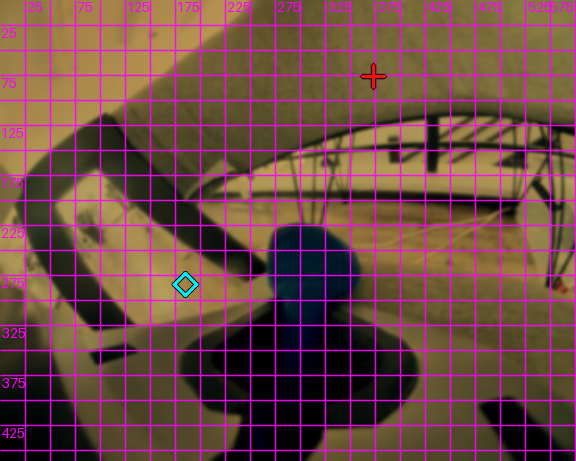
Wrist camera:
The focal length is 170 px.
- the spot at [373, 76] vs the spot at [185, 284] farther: the spot at [185, 284]
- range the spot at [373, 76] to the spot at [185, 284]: 118 centimeters
